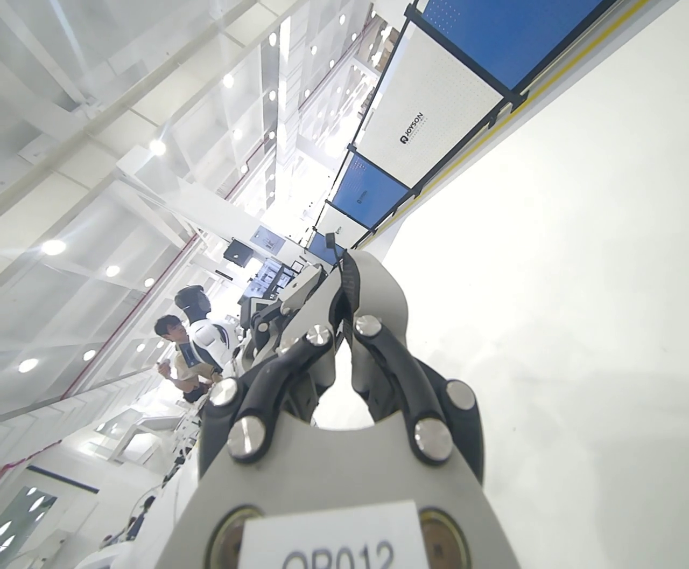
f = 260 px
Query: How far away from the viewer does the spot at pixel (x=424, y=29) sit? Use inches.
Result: 69.3
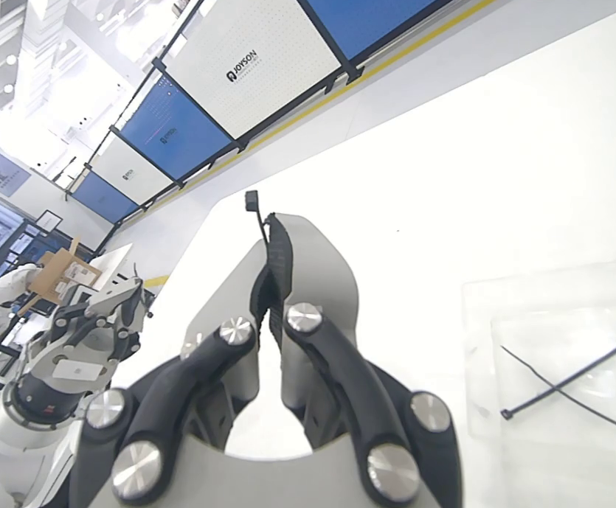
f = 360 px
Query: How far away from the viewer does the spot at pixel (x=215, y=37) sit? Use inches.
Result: 92.3
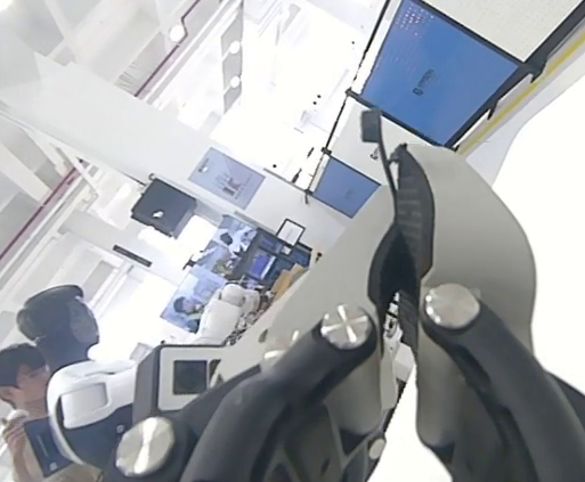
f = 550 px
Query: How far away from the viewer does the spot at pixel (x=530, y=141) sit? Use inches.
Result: 22.2
